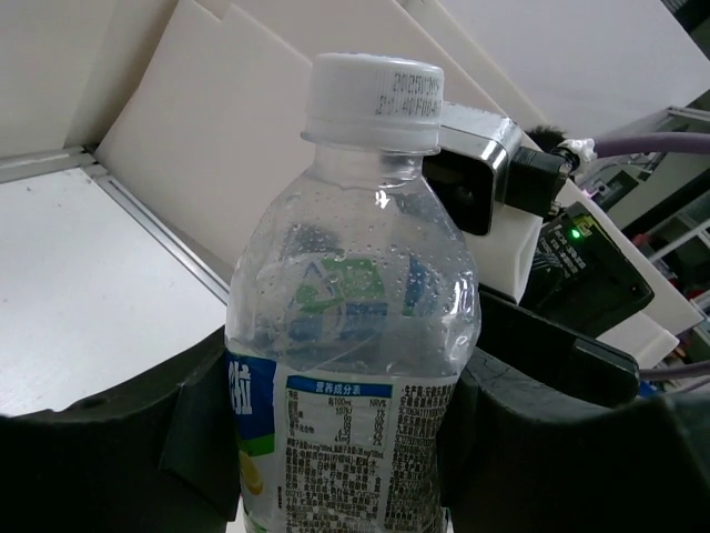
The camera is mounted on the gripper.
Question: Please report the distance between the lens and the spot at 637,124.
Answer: around 66.3in

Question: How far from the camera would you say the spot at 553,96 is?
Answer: around 67.1in

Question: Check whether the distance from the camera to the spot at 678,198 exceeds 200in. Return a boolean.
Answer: false

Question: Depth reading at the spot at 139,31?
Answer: around 27.7in

